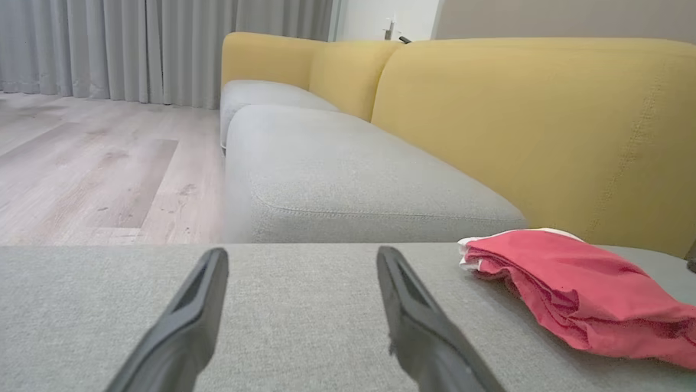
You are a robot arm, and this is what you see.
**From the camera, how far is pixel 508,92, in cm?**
about 92.7 centimeters

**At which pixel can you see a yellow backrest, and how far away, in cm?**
561,112, 78.6 centimeters

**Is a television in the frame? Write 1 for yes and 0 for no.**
0

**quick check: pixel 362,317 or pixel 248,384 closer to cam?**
pixel 248,384

